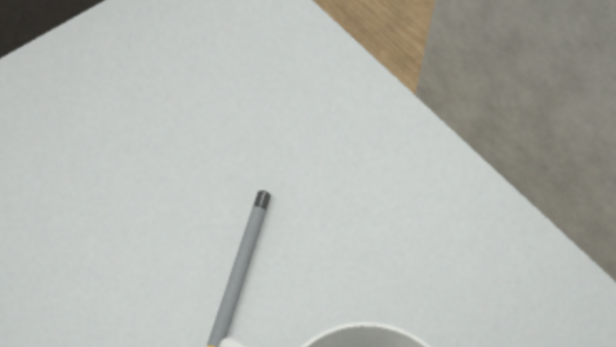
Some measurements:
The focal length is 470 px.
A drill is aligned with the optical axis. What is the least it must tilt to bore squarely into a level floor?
28 deg

